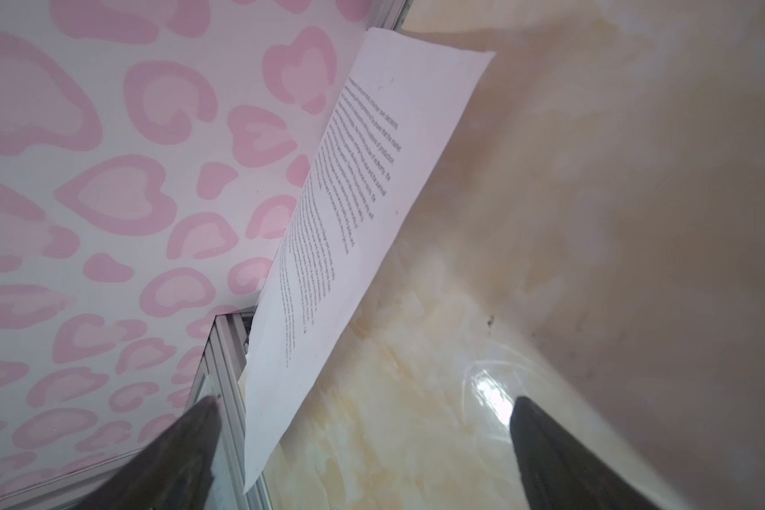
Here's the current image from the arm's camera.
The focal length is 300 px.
### If this photo were rotated 360 degrees, which side would the rail located at column 228, row 347 be on, left or right?
left

### Is the rail located at column 228, row 347 closer to the image's right edge than to its left edge?
no

